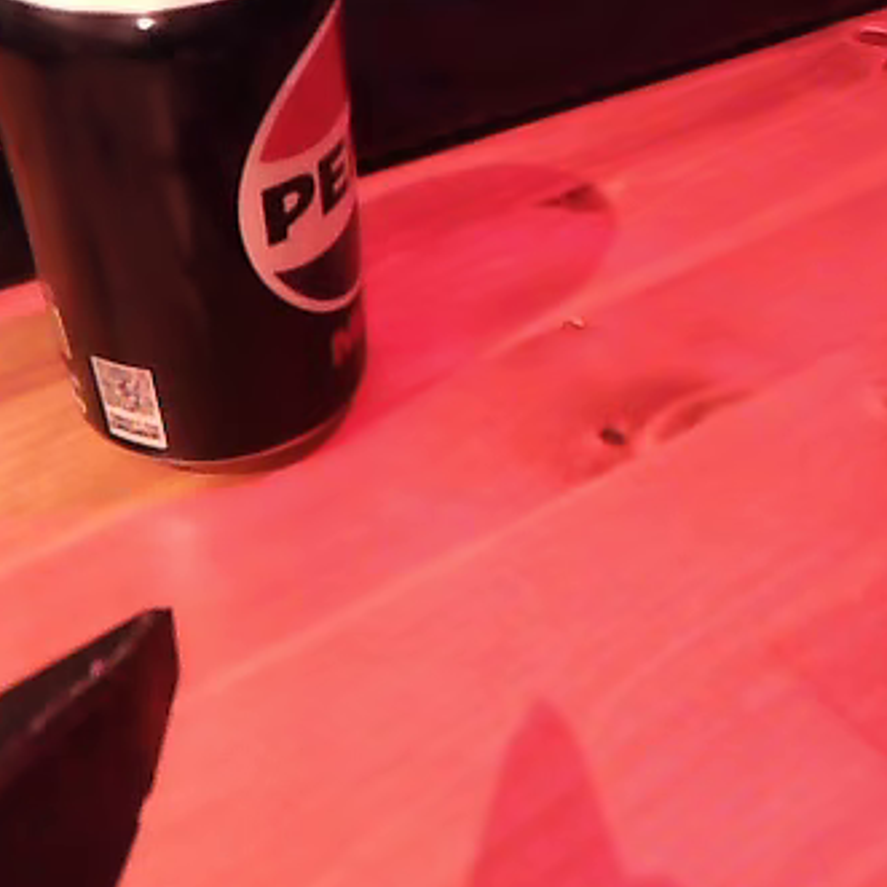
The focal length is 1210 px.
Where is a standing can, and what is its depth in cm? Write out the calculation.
Pixel: (164, 159)
Edges: (15, 181), (348, 100)
Apparent size = √((348 - 15)² + (181 - 100)²) = 343 px
Real size ≈ 6.1 cm
Distance = focal length × real size / apparent size = 1210 × 6.1 / 343 = 21.5 cm
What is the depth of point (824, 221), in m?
0.332
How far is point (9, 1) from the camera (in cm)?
19.2
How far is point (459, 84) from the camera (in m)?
0.345
